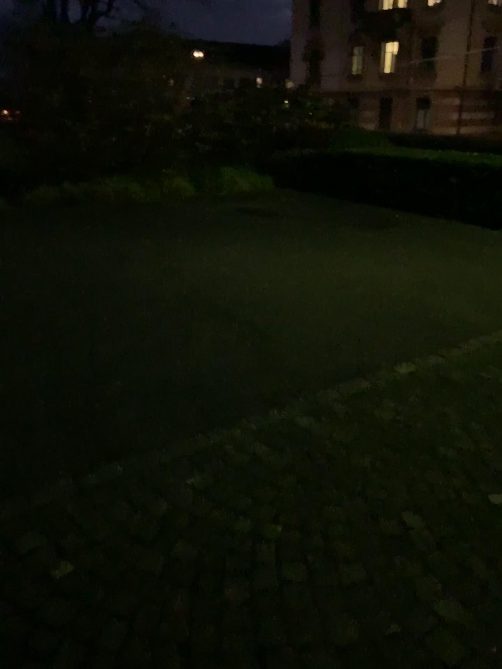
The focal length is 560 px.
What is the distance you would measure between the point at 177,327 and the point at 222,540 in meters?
2.04

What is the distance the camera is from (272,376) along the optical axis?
3102 mm

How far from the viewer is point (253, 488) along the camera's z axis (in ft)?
7.16

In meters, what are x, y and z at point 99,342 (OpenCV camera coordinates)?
(-0.93, 0.09, 3.48)

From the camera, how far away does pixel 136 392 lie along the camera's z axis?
288cm

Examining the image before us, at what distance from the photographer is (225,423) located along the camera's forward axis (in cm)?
263

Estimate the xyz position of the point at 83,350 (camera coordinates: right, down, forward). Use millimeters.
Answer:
(-995, 138, 3359)

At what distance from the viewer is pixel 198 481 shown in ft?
7.29

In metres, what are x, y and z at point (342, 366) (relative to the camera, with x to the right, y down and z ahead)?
(0.54, 0.22, 3.24)

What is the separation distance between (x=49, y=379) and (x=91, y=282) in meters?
1.82

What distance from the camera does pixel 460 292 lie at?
179 inches

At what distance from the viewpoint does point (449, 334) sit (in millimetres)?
3693

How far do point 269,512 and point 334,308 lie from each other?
2323 mm

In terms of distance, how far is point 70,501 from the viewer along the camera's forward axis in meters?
2.08

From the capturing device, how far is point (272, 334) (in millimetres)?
3656
